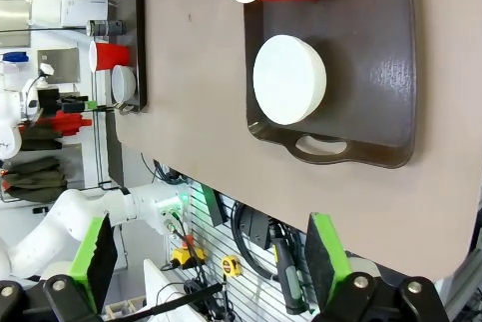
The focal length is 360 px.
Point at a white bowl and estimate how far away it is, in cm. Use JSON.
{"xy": [289, 71], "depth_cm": 43.2}
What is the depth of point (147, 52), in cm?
97.1
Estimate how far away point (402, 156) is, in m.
0.345
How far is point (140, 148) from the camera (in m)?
1.092
